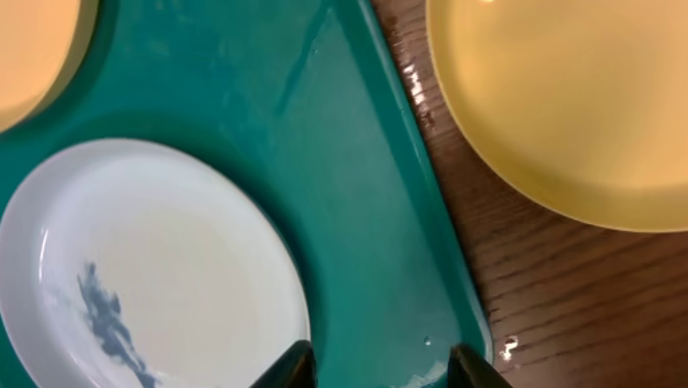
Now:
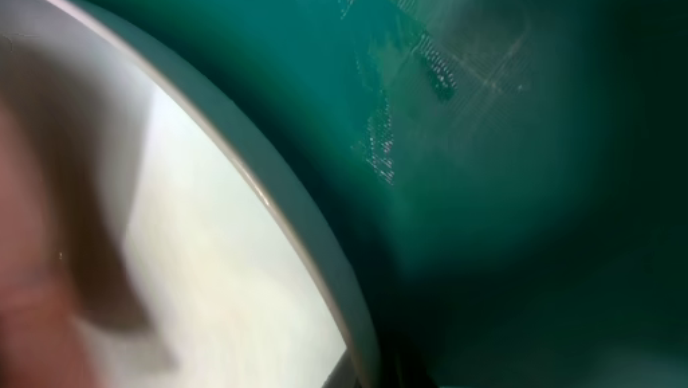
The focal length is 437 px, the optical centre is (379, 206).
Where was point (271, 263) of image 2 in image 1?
[233, 239]
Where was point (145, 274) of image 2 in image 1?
[173, 272]
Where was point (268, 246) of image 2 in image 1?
[231, 232]
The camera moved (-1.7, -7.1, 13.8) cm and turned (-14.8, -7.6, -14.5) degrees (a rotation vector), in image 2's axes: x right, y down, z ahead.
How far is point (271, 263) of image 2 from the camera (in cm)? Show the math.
In image 1: (233, 239)
Lens distortion: small
Without the rotation = (233, 239) rotated by (14.8, 7.6, 14.5) degrees = (303, 97)
Shift in y = 97 − 263 = -166 px
Pixels from centre = 97 − 206 = -109 px
Depth = (focal length × move down − pixels from centre × move ahead) ÷ shift = (437 × (-7.1) − (-109) × 13.8) ÷ (-166) = (-3102.7 − (-1504.2)) ÷ (-166) = -1598.5 ÷ (-166) = 9.6 cm
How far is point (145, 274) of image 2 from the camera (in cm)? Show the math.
In image 1: (173, 272)
Lens distortion: small
Without the rotation = (173, 272) rotated by (14.8, 7.6, 14.5) degrees = (243, 115)
Shift in y = 115 − 274 = -159 px
Pixels from centre = 115 − 206 = -91 px
Depth = (focal length × move down − pixels from centre × move ahead) ÷ shift = (437 × (-7.1) − (-91) × 13.8) ÷ (-159) = (-3102.7 − (-1255.8)) ÷ (-159) = -1846.9 ÷ (-159) = 11.6 cm
